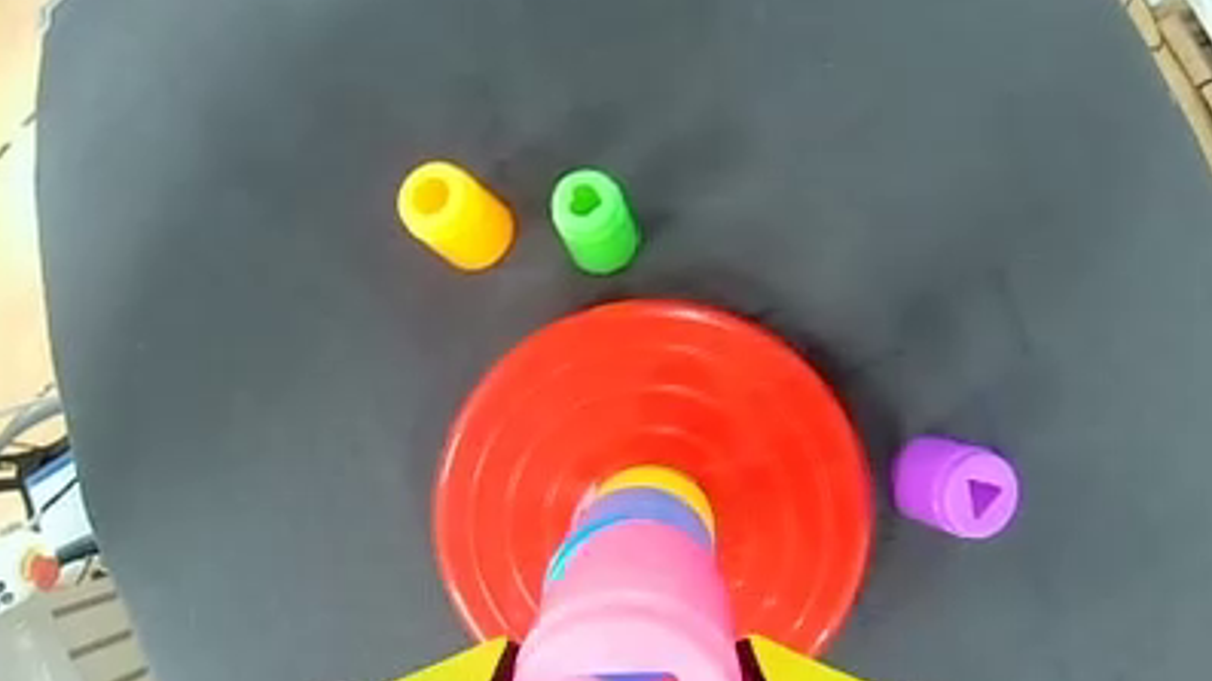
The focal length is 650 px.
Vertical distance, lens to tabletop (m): 0.257
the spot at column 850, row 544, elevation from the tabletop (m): 0.022
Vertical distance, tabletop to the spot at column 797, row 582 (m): 0.023
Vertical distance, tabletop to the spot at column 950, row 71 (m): 0.000
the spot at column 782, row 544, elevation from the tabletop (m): 0.023
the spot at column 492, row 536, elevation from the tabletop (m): 0.024
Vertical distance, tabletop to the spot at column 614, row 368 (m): 0.023
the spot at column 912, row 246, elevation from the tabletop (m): 0.000
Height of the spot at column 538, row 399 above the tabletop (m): 0.023
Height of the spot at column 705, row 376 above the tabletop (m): 0.023
